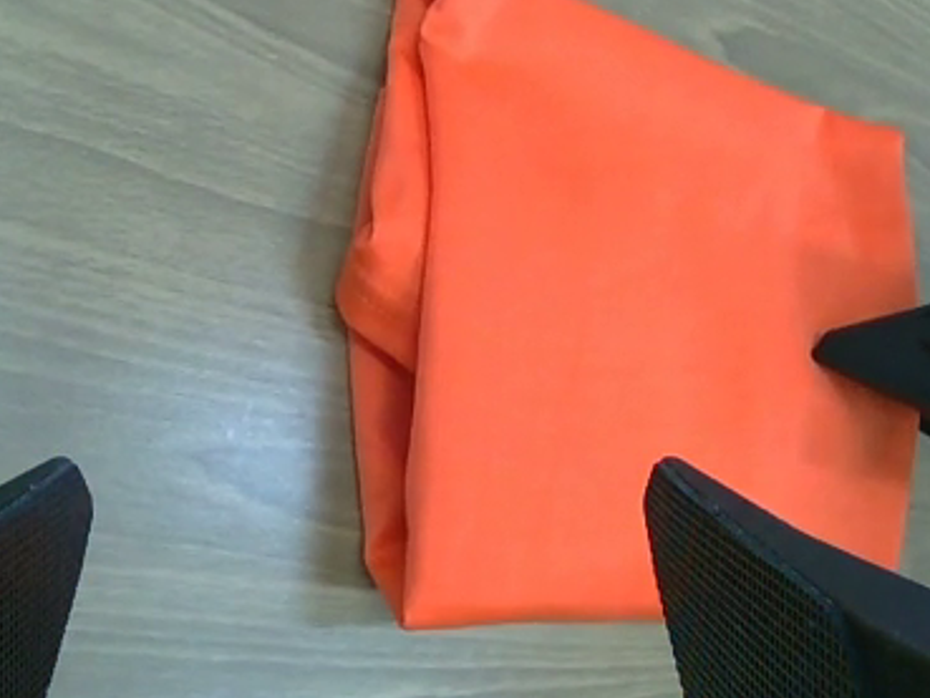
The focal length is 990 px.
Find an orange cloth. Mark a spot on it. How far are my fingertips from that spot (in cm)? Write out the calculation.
Where the fingertips would meet: at (359, 484), depth ≈ 14.9 cm
Orange cloth: at (611, 240), depth ≈ 34.7 cm
Ahead = object depth - fingertip depth = 34.7 - 14.9 = 19.8 cm
Right of the fingertips ≈ 8.0 cm
Down from the fingertips ≈ -6.1 cm
Total distance = sqrt(ahead^2 + right^2 + down^2) = sqrt(19.8^2 + 8.0^2 + (-6.1)^2) = 22.2 cm
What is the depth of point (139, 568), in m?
0.272
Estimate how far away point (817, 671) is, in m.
0.089
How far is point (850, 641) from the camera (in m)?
0.083
